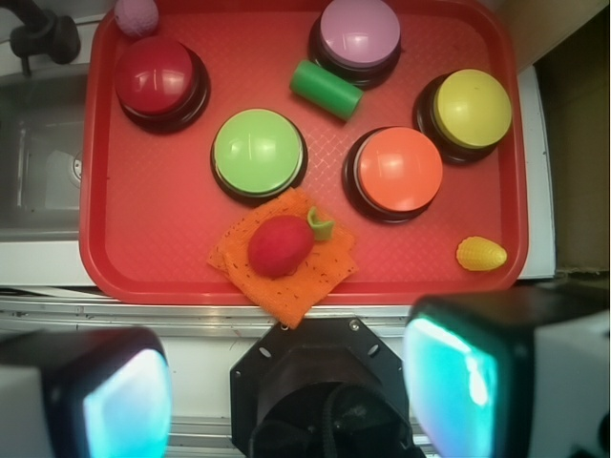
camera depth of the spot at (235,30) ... 30cm
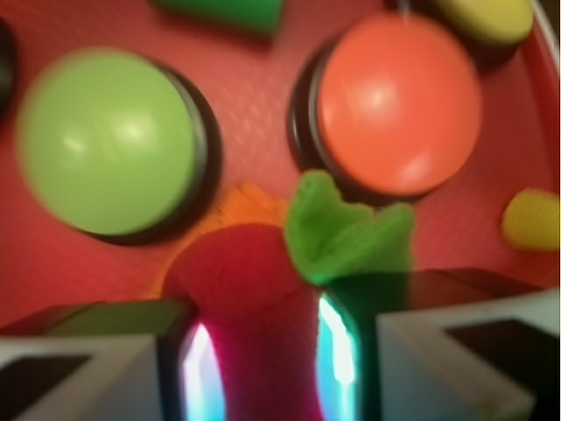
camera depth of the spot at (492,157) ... 16cm
